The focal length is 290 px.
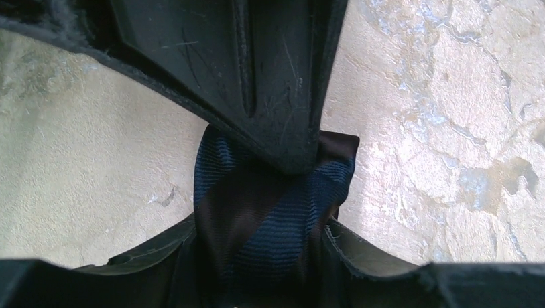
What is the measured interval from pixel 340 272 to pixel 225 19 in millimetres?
69

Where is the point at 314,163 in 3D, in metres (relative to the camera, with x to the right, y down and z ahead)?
(0.018, 0.004, 0.122)

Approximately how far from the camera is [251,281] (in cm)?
10.8

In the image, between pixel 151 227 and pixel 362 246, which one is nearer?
pixel 362 246

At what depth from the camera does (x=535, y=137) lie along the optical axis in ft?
0.538

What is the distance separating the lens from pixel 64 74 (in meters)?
0.165

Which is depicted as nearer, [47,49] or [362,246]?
[362,246]

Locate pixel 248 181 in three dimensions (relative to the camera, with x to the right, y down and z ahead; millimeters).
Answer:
(-10, 11, 120)

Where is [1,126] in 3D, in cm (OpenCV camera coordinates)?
(-14.8, -1.5, 16.1)

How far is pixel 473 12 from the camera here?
174 mm

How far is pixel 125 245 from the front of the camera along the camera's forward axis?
0.502 ft

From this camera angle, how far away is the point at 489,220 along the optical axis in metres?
0.157

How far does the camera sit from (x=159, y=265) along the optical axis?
68 mm

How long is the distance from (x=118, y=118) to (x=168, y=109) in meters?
0.028

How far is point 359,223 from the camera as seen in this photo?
156mm

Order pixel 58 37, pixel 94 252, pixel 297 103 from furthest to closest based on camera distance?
1. pixel 94 252
2. pixel 297 103
3. pixel 58 37

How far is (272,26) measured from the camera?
76mm

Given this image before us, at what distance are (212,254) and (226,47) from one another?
75mm

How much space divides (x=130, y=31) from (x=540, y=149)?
0.214 meters

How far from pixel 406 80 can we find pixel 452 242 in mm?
95

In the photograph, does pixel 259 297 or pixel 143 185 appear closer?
pixel 259 297

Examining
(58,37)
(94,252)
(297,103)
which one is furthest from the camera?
(94,252)

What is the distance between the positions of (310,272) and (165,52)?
0.291ft
